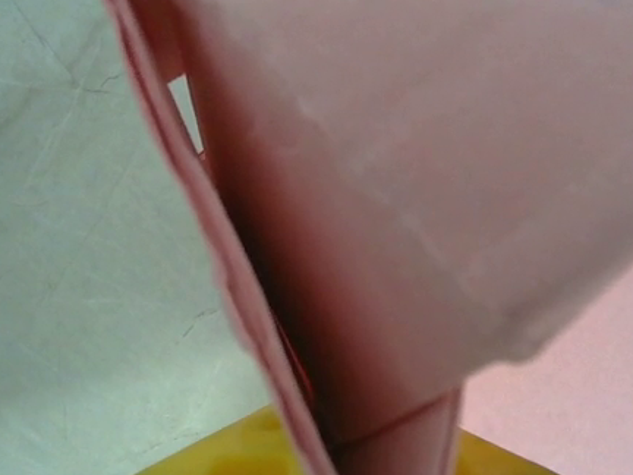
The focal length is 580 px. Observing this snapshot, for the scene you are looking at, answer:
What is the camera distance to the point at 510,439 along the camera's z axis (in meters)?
0.17

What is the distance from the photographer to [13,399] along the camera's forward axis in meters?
0.14

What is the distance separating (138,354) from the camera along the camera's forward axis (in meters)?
0.14

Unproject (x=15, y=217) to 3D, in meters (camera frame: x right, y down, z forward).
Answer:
(-0.071, -0.005, 0.137)

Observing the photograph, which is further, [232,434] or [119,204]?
[119,204]

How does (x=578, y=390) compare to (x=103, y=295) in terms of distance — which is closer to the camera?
(x=103, y=295)

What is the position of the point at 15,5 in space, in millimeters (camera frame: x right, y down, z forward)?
(-74, -57, 139)

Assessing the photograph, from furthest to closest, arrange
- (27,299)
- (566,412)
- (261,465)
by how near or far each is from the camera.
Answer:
(566,412) > (27,299) > (261,465)

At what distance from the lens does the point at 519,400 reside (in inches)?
6.62

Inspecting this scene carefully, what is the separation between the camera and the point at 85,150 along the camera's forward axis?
142 millimetres

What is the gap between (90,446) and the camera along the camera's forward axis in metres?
0.14

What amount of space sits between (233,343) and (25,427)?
0.05 metres

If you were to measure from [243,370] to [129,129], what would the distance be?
0.221ft

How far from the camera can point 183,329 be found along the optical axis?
14.6 centimetres

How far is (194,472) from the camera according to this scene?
0.07 m

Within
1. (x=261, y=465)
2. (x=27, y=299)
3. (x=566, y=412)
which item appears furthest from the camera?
(x=566, y=412)

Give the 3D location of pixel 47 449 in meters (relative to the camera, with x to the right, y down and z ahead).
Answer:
(-0.062, 0.049, 0.136)

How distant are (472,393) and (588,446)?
43 mm

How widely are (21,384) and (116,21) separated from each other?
0.301 feet

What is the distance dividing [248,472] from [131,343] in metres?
0.08

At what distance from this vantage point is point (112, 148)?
14.3 centimetres

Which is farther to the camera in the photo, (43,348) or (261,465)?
(43,348)

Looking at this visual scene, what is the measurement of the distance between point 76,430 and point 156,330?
0.03m
